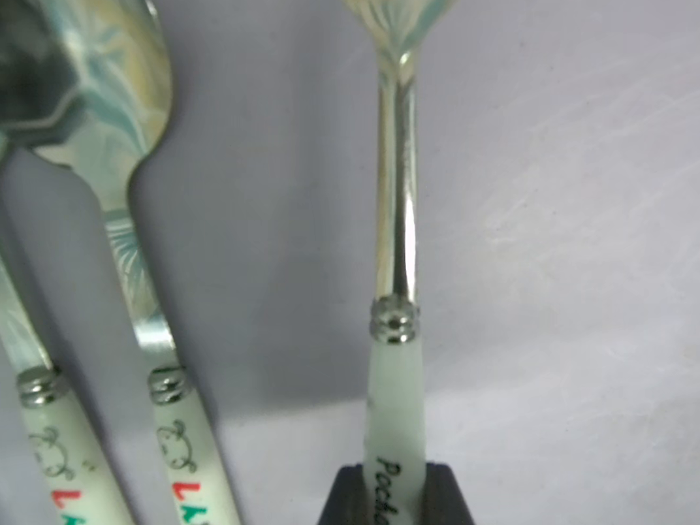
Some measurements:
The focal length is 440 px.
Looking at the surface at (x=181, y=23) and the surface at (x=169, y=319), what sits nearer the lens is the surface at (x=181, y=23).
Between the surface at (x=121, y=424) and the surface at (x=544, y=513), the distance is 5 inches.
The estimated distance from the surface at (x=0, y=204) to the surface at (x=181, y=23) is 2 inches.
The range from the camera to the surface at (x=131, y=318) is 4 inches.
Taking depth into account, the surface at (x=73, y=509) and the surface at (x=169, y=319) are 2 inches apart.
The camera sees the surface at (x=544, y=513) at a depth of 5 inches.
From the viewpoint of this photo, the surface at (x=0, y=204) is 4 inches away.
